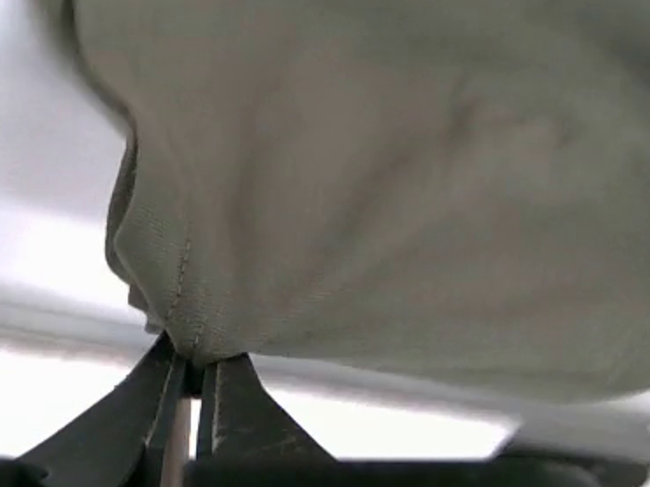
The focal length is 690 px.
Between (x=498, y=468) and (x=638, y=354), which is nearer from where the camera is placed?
(x=498, y=468)

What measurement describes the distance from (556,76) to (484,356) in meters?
0.13

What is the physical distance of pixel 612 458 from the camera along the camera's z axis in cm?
63.4

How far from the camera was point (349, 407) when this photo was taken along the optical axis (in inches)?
18.45

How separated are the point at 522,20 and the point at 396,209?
10.6 centimetres

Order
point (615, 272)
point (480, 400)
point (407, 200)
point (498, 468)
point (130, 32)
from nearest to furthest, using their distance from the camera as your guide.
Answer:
point (498, 468) → point (130, 32) → point (407, 200) → point (615, 272) → point (480, 400)

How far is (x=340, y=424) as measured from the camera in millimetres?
473

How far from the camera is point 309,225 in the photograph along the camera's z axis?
26.4cm

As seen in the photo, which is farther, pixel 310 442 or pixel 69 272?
pixel 69 272

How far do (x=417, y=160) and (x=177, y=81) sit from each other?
10.6cm

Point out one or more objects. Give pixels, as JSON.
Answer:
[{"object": "hem", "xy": [188, 300]}]

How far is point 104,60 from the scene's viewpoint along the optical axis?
0.25 metres

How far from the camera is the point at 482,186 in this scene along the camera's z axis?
319mm

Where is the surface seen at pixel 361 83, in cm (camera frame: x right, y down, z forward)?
(1.4, -6.5, 28.7)

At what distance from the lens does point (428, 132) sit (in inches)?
11.90

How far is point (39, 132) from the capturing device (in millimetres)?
298

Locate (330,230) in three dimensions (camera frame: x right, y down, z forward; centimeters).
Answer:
(0.1, -0.5, 27.1)

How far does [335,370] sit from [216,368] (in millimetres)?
343
